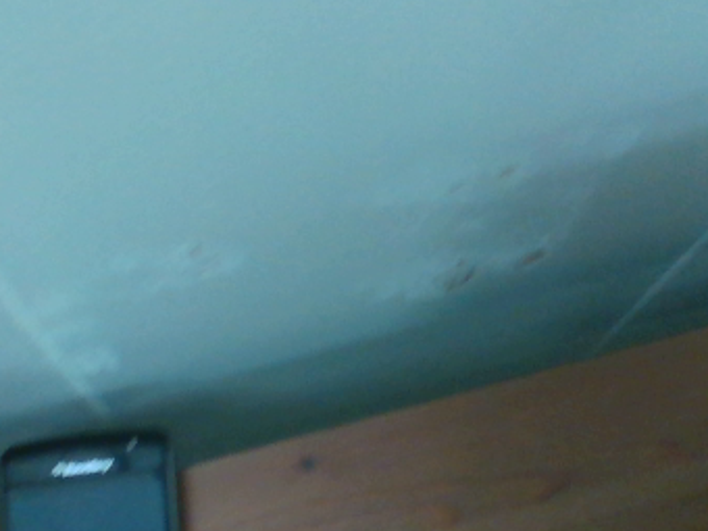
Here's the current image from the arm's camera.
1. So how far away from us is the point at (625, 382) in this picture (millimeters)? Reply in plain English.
Depth: 429 mm.
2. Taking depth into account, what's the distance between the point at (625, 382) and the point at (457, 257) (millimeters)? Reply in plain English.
85 mm
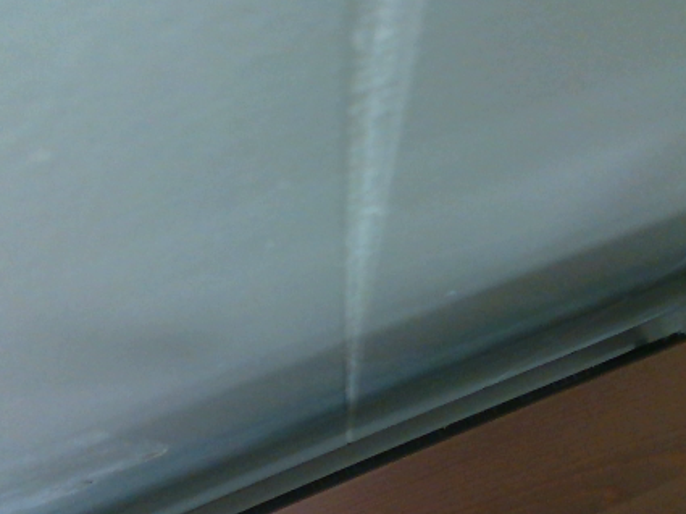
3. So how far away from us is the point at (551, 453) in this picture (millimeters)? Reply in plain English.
Depth: 343 mm.
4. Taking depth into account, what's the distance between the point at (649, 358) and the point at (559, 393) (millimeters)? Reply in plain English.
35 mm
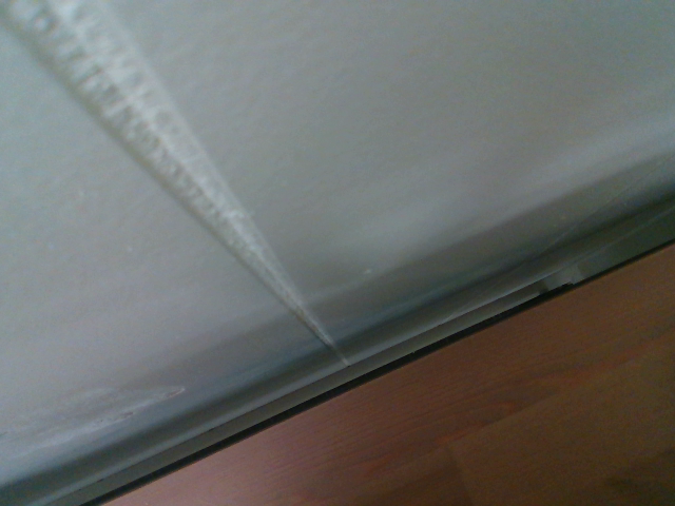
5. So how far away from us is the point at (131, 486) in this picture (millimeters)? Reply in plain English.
Depth: 311 mm.
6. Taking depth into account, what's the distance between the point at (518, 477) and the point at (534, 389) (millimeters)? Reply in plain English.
41 mm
